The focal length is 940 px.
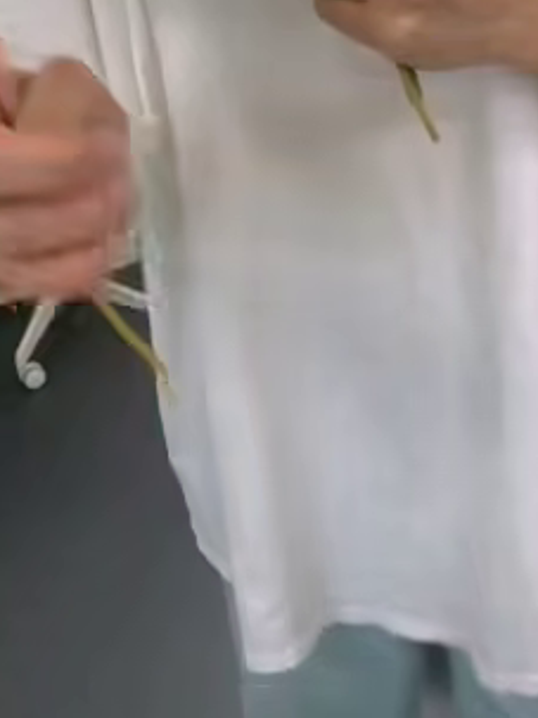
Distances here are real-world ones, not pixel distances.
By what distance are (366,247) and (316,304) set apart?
1.60 inches

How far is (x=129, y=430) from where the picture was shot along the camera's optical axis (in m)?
2.073

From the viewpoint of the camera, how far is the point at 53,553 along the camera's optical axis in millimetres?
1754

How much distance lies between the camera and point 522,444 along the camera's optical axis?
46.2cm

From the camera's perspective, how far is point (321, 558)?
555mm

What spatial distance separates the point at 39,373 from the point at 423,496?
6.040 feet

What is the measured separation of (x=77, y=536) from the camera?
1.789 metres

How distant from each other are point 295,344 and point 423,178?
0.111 m

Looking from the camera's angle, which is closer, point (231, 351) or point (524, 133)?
point (524, 133)

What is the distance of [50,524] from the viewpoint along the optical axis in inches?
71.94

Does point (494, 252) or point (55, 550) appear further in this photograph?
point (55, 550)

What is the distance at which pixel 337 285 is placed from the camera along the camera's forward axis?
0.463m

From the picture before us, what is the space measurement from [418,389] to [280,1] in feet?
0.652

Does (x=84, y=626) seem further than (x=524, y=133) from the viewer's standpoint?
Yes

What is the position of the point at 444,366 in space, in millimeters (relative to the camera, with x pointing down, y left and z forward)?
(4, -86, 470)

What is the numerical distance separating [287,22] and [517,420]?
214 millimetres

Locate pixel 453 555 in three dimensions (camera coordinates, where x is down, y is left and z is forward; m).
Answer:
(0.109, -0.102, 0.522)

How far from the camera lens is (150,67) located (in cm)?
44.4

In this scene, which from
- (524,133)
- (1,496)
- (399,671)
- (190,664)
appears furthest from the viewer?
(1,496)

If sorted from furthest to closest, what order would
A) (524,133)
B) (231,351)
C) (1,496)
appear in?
(1,496)
(231,351)
(524,133)

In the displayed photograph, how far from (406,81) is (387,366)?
14.4 centimetres

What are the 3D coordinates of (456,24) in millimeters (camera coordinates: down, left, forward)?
(-120, -67, 343)

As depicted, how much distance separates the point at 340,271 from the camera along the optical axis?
1.502ft
